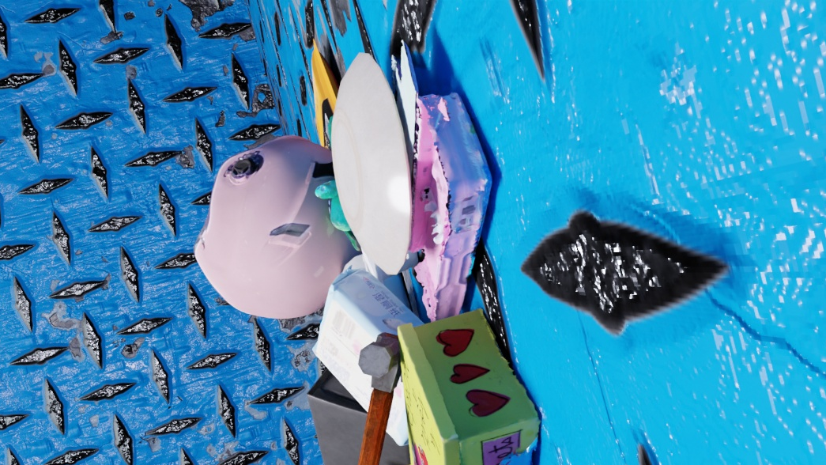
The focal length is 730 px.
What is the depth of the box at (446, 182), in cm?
57.3
